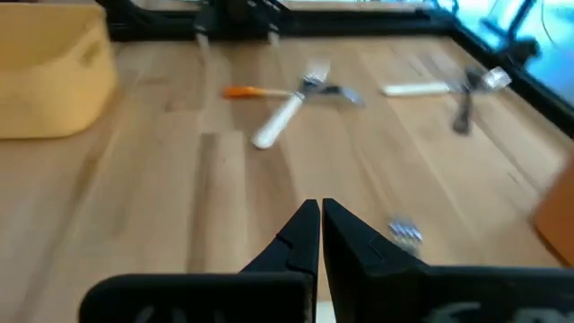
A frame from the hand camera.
how far is pixel (214,206) from pixel (111,48) in real life
Answer in inches.
Answer:
13.2
Who's closer to the camera, pixel (111,48) or pixel (261,248)?
Answer:
pixel (261,248)
Which one is deeper in the image, pixel (43,135) or pixel (425,254)?
Answer:
pixel (43,135)
